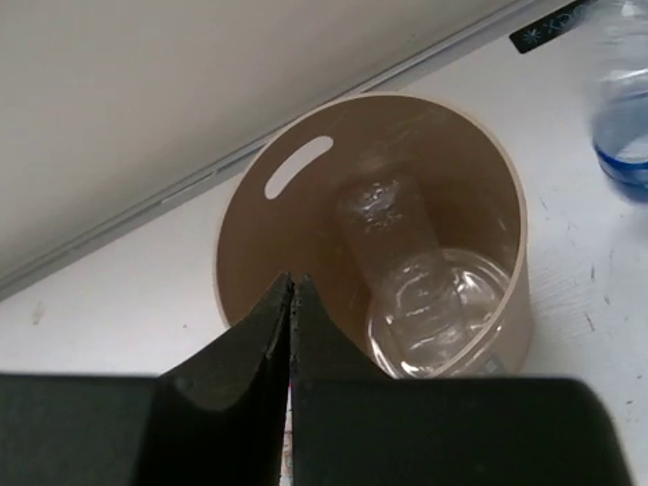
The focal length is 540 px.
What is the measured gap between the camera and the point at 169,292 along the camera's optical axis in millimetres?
680

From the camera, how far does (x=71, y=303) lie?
29.35 inches

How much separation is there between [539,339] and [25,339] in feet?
2.21

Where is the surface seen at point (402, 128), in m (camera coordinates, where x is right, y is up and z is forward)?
(0.053, 0.079, 0.369)

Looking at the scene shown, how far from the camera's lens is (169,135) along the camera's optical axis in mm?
665

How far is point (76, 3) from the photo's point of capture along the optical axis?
0.49 m

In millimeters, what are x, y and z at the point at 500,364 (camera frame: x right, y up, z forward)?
(120, -82, 371)

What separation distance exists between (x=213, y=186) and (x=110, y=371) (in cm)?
26.8

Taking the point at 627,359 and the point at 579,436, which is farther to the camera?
the point at 627,359

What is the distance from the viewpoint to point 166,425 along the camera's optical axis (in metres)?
0.04

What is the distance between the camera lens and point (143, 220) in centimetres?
74.6

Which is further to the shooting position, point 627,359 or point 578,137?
point 578,137

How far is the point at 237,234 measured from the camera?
36.6 cm

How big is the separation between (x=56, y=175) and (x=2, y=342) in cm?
28.5

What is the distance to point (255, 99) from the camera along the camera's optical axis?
65.2 cm

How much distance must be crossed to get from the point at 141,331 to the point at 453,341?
40.9cm

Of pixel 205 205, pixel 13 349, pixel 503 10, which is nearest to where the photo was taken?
pixel 503 10

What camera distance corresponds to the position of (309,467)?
1.25 inches

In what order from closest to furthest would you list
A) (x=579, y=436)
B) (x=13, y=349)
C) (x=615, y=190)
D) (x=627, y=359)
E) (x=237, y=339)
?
(x=579, y=436) → (x=237, y=339) → (x=627, y=359) → (x=615, y=190) → (x=13, y=349)

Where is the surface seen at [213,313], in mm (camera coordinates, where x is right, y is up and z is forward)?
(-130, -83, 641)

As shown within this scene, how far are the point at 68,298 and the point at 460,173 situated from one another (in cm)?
60.1

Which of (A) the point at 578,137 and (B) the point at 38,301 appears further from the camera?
(B) the point at 38,301

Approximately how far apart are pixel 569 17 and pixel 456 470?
0.67 metres
